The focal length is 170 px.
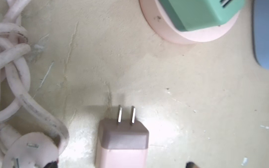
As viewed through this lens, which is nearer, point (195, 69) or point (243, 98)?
point (195, 69)

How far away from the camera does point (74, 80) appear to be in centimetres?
14.8

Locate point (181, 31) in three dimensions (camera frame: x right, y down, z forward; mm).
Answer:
(39, -43, 141)

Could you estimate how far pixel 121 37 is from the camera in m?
0.157

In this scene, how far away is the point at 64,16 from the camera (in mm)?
137

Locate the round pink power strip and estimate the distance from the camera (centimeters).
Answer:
[150, 9], 14.5 centimeters

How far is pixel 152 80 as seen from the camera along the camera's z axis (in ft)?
0.572

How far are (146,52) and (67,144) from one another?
107 millimetres

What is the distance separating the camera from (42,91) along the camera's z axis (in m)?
0.140

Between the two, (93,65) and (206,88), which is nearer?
(93,65)

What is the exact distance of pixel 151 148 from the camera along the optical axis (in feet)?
0.607

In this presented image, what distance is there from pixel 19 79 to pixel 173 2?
120 mm

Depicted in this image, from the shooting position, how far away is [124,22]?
0.156 meters

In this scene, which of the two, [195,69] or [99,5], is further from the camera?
[195,69]

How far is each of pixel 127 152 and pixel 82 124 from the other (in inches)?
1.84

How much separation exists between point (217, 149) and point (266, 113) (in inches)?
3.30

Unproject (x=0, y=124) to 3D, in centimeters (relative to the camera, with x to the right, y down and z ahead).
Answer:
(-10.1, 2.8, 12.3)

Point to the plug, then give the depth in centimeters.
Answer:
(121, 159), 14.6 centimeters

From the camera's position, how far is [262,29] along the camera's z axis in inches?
7.71
